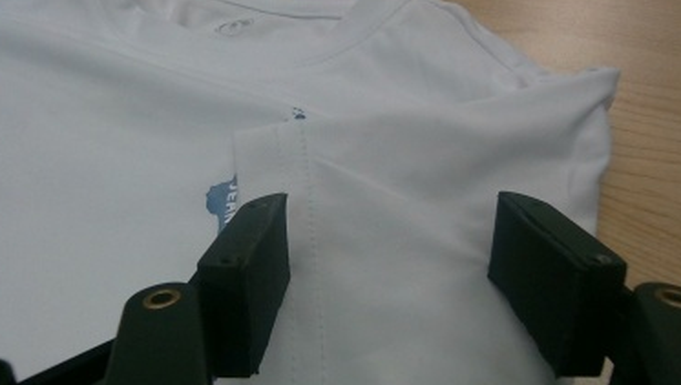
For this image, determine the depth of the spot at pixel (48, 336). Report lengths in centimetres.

9.3 cm.

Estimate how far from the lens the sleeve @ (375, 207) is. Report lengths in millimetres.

99 mm.

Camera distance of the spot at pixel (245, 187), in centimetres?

10.8 cm.

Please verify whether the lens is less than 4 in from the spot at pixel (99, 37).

No.

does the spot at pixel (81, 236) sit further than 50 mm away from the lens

Yes.

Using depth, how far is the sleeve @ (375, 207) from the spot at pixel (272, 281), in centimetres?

3.2 cm.

